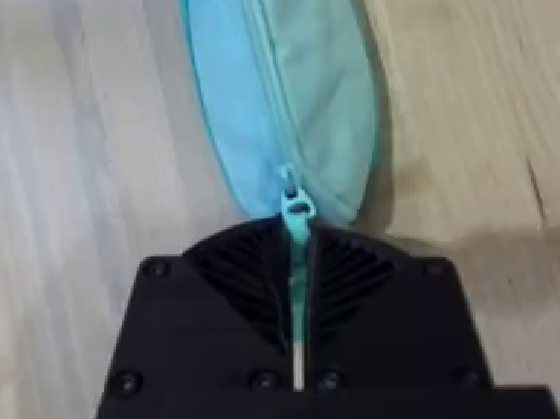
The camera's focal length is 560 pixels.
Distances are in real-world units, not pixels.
Going straight from the spot at pixel (394, 15) to the spot at pixel (179, 119) covers 13.5 centimeters.
Going straight from the spot at pixel (107, 58) to the spot at pixel (550, 81) covers 25.2 centimeters.
Going straight from the spot at pixel (536, 165) to the spot at pixel (38, 223) covers 29.9 centimeters.
The distance between the lens and the spot at pixel (38, 223) is 36.8 centimeters.
Looking at the spot at pixel (536, 165) and the spot at pixel (107, 58), the camera sits closer to the spot at pixel (536, 165).
The depth of the spot at pixel (179, 119) is 32.7 centimeters.
The range from the camera to the spot at pixel (527, 127) is 25.9 centimeters.
